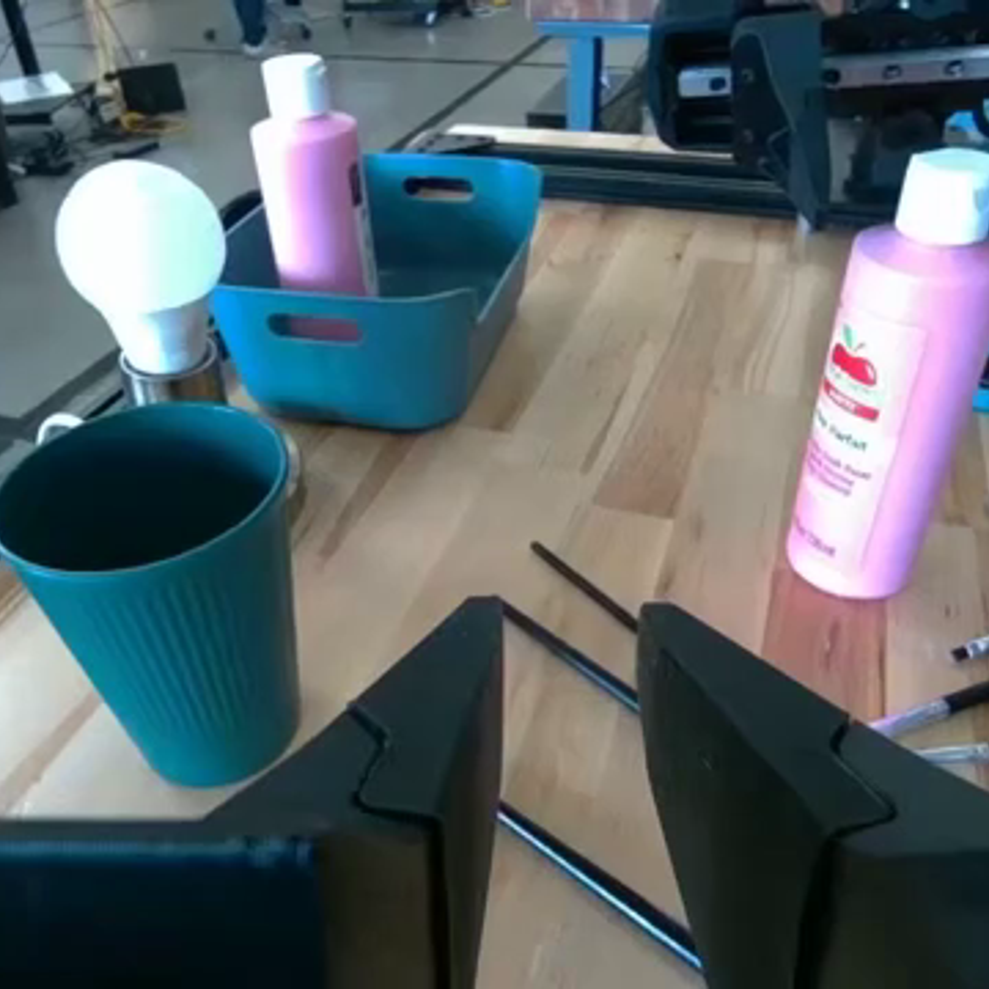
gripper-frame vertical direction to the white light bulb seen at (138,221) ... Up.
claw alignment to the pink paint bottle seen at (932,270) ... 4.8 inches to the right and 1.2 inches up.
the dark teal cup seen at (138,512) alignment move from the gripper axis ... 5.0 inches to the left and 1.8 inches down.
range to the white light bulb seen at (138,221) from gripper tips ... 10.5 inches.
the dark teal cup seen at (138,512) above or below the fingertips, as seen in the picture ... Above.
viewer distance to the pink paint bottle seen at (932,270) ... 10.5 inches.
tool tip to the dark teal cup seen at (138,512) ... 8.6 inches.
